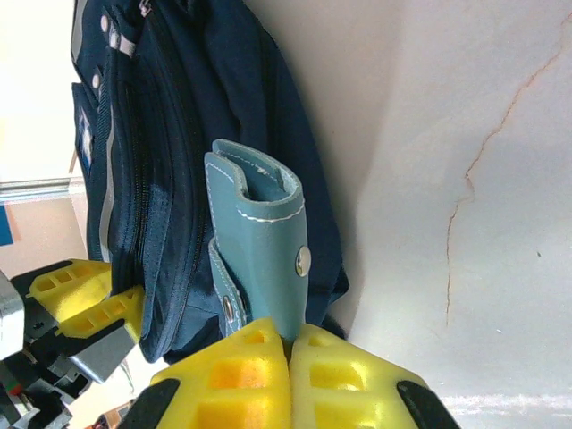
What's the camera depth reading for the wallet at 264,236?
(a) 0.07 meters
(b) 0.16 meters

(a) 0.07 meters

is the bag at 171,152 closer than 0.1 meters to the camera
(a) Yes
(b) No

(b) No

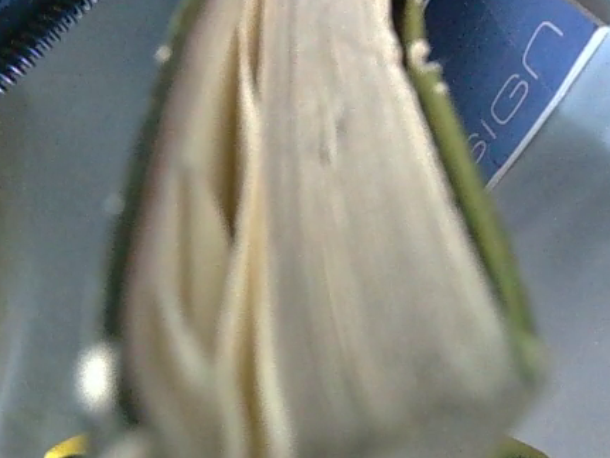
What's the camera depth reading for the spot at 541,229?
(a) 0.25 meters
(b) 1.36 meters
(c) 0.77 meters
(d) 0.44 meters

(a) 0.25 meters

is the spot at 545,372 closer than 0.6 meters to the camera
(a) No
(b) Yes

(b) Yes

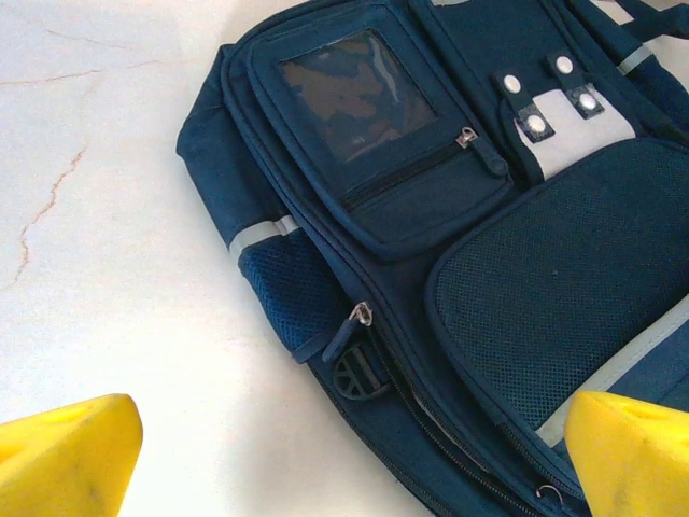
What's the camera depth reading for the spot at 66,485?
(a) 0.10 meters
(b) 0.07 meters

(b) 0.07 meters

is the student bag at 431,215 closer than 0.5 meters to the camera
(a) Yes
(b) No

(a) Yes

